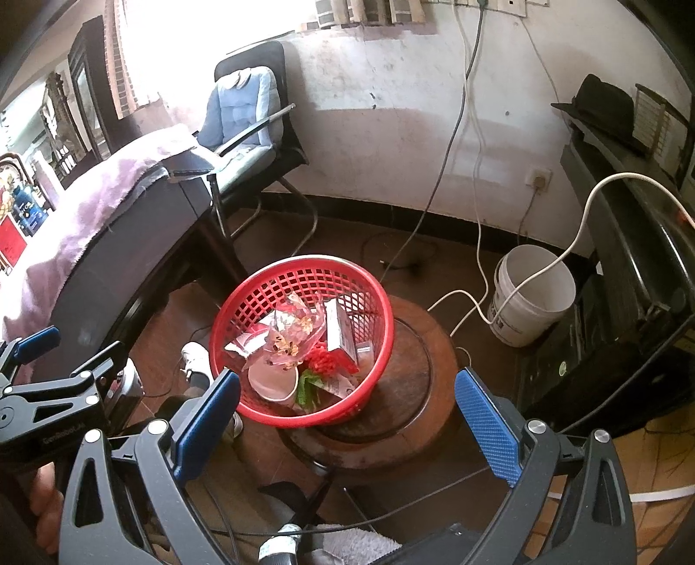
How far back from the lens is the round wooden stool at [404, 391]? 39.0 cm
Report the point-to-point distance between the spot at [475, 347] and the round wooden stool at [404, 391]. 51.5 cm
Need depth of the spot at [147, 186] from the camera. 19.4 cm
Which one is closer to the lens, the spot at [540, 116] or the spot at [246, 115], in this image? The spot at [540, 116]
